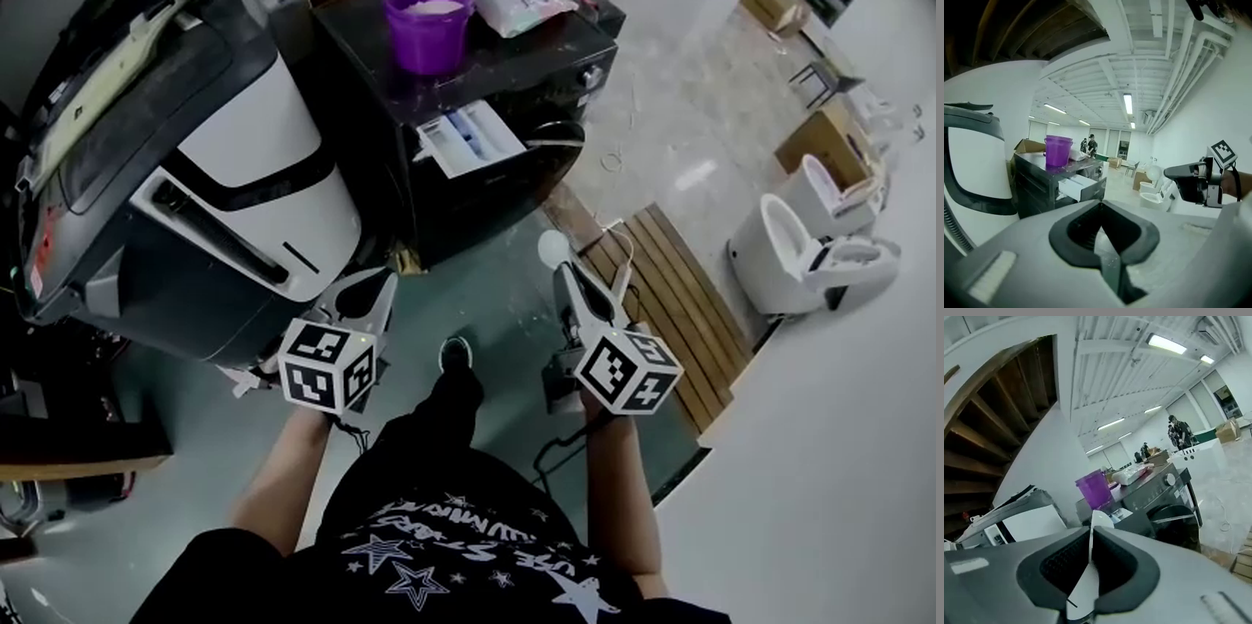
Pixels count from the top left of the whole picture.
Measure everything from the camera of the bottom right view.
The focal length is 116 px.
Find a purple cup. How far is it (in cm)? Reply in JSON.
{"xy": [1094, 488], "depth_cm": 57.7}
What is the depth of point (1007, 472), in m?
1.594
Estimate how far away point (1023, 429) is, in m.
1.584
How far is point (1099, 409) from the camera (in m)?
3.152
